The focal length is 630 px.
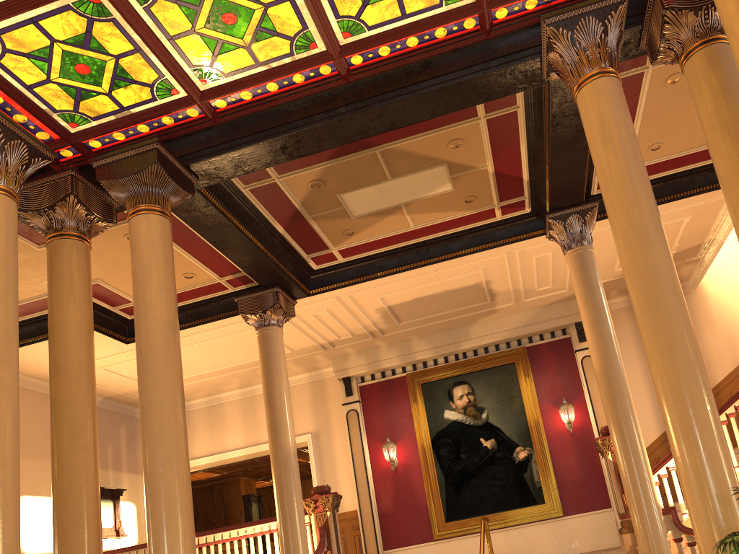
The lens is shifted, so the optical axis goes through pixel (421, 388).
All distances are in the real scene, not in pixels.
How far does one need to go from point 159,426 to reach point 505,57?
4148 millimetres

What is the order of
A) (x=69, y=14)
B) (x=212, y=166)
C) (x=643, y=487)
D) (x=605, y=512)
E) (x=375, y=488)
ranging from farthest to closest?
(x=375, y=488) → (x=605, y=512) → (x=643, y=487) → (x=212, y=166) → (x=69, y=14)

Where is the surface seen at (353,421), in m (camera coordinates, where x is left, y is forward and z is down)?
(1.36, 13.09, 0.69)

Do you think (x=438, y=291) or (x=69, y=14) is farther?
(x=438, y=291)

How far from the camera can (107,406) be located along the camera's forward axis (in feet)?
43.1

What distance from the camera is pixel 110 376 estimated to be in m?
11.9

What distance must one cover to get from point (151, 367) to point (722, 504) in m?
4.34

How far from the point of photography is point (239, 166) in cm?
594

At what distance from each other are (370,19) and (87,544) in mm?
4678

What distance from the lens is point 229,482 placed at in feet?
53.2

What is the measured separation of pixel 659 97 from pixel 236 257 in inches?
198

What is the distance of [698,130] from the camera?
23.9 feet

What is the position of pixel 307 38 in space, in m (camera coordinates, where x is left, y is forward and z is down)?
(0.93, 5.01, -2.80)

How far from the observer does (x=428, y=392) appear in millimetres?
12982

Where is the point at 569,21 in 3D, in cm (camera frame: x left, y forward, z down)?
(-112, 483, -283)

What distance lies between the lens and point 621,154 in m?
4.64

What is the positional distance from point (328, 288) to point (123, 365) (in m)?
4.88

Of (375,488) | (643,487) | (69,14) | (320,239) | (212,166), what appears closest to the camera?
(69,14)

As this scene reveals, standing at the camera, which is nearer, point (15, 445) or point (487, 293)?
point (15, 445)

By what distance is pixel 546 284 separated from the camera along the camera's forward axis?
1138 cm

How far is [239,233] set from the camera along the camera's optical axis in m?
7.07

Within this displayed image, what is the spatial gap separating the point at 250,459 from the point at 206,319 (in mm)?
5786
